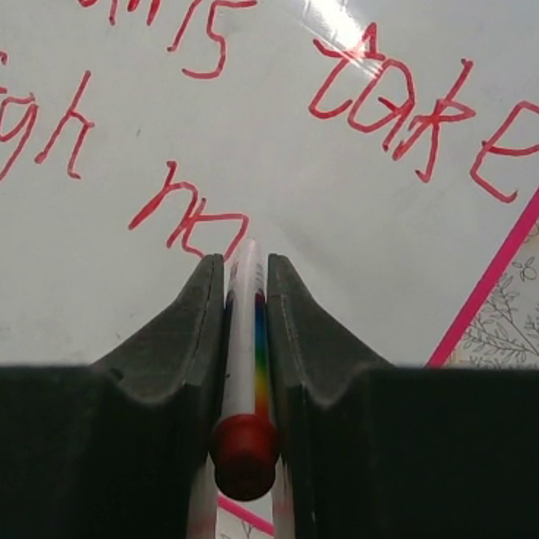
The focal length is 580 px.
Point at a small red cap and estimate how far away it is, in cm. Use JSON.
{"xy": [245, 450], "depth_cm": 7.9}
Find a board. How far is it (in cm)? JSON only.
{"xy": [183, 47], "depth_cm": 23.6}
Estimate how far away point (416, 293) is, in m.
0.233
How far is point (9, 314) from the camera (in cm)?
28.8
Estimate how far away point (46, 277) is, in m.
0.277
